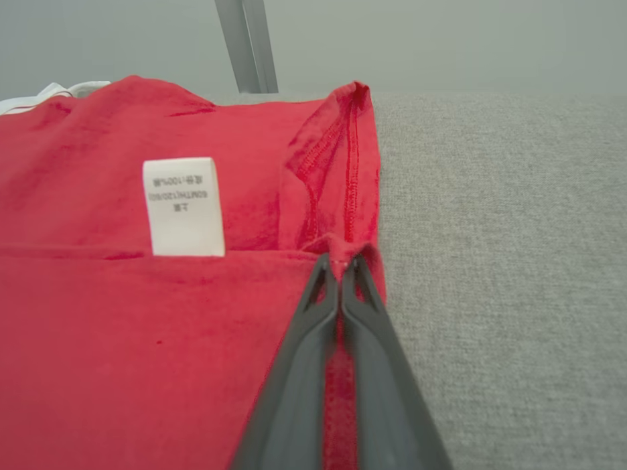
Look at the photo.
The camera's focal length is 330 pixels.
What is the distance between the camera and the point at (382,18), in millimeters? 471 mm.
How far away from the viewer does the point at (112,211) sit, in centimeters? 15.3 cm.
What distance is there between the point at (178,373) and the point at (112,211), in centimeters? 9.2 cm.
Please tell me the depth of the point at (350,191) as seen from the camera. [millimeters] 156 mm.
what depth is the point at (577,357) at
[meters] 0.102 m.
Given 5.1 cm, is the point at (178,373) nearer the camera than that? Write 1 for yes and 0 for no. 0
